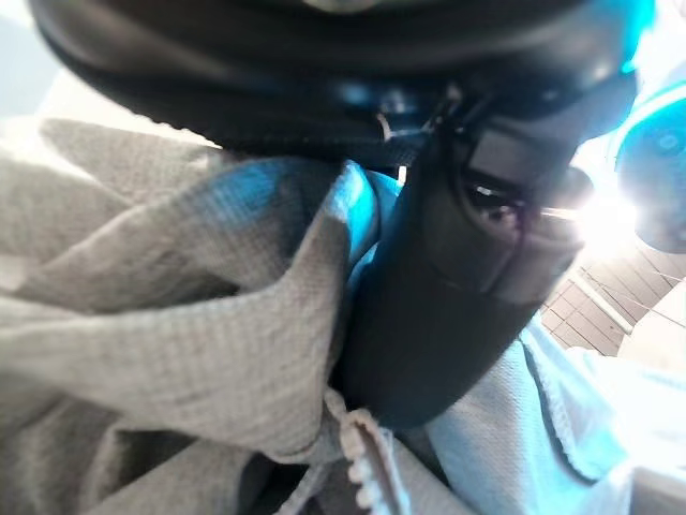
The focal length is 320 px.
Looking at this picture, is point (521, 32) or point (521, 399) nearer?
point (521, 32)

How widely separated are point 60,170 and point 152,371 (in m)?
0.049

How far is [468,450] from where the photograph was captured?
8.2cm

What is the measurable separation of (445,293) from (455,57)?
37mm

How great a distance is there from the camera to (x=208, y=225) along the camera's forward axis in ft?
0.209

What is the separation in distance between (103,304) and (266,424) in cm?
4.0

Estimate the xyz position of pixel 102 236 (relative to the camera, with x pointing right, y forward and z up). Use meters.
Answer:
(-0.049, 0.062, 0.006)

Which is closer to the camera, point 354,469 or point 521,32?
point 521,32

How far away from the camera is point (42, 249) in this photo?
0.220 ft

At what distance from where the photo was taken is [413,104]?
2.09 inches

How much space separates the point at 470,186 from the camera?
53 millimetres

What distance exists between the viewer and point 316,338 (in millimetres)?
63

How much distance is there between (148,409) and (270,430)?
2.2 cm

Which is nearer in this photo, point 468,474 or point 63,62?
point 63,62

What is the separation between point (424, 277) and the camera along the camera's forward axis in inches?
2.37

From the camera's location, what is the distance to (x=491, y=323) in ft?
0.204

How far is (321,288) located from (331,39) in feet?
0.130

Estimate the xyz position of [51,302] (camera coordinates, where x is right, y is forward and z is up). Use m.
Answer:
(-0.058, 0.061, -0.006)

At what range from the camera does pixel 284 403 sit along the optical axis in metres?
0.064

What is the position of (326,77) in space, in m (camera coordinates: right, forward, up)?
(-0.005, 0.049, 0.029)

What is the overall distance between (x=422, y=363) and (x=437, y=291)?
0.054ft
